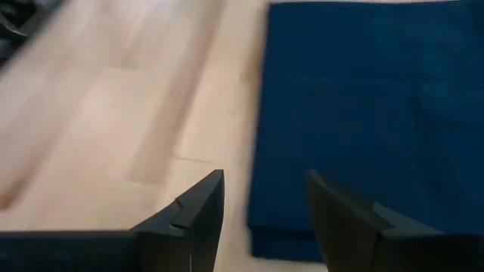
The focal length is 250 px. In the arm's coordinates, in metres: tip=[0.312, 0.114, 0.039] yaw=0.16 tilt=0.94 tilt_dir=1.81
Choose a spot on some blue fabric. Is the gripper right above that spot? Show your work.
Blue fabric: at (372, 113)
Going straight down, the gripper lands at: (268, 208)
Offset right in the picture ≈ 0.079 m
Offset up in the picture ≈ 0.068 m
Picture right, in the arm's axes = (cos(yaw), sin(yaw)) = (cos(0.16), sin(0.16)) = (0.987, 0.159)
Picture up, in the arm's axes = (-sin(yaw), cos(yaw)) = (-0.159, 0.987)
Move = offset right · picture right + offset up · picture up = 0.079 · (0.987, 0.159) + 0.068 · (-0.159, 0.987) = (0.067, 0.080) m
New position = tip + move = (0.312, 0.114) + (0.067, 0.080) = (0.379, 0.194) m
Length of the move = √(0.067² + 0.080²) = 0.104 m
Lined up (within 0.02 m)? 0.104 ≥ 0.02, so no
